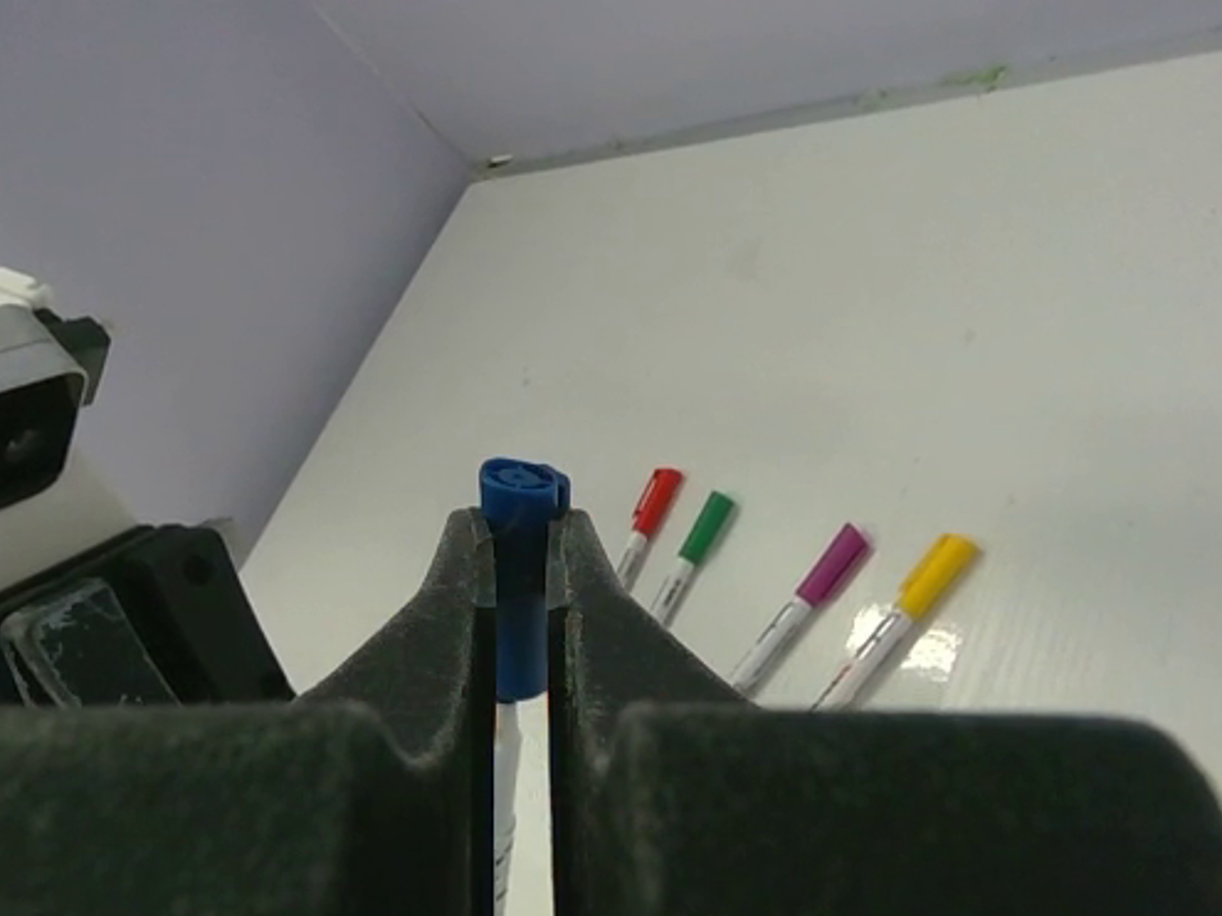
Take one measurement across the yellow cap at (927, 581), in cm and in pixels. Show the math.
Real size ≈ 3.9 cm
Edges: (904, 608), (964, 539)
Apparent size = √((964 - 904)² + (608 - 539)²) = 91 px
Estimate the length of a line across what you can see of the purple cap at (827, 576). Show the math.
Real size ≈ 4.1 cm
Edges: (807, 603), (861, 532)
Apparent size = √((861 - 807)² + (603 - 532)²) = 89 px
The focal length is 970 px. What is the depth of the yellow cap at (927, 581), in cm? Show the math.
Depth = focal length · real size / apparent size = 970 · 3.9 / 91 = 41.6 cm
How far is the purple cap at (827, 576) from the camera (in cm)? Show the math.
Depth = focal length · real size / apparent size = 970 · 4.1 / 89 = 44.7 cm
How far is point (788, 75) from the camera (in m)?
0.667
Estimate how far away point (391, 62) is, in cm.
87.4
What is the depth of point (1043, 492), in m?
0.406
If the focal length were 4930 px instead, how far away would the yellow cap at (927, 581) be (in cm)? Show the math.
Depth = focal length · real size / apparent size = 4930 · 3.9 / 91 = 211.3 cm
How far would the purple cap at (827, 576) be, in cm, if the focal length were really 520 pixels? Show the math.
Depth = focal length · real size / apparent size = 520 · 4.1 / 89 = 24.0 cm
